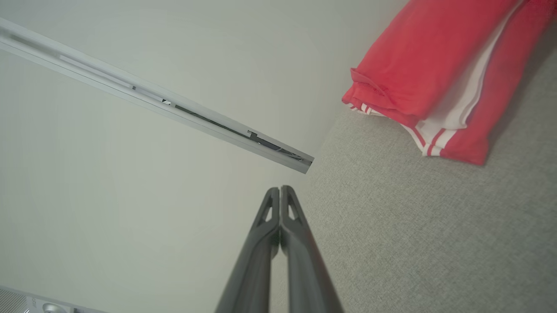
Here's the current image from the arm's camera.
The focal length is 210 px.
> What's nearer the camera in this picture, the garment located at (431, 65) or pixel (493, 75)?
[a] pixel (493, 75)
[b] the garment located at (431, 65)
a
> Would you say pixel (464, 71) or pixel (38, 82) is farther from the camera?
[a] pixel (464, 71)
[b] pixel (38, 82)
b
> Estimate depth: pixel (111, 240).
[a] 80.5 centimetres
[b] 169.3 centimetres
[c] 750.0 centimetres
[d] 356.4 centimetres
a
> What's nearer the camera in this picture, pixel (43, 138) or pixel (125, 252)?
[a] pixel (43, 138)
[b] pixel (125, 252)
a
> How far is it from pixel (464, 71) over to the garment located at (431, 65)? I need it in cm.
3.0 centimetres.
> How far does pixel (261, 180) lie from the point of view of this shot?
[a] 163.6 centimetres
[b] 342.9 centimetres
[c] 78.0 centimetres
c
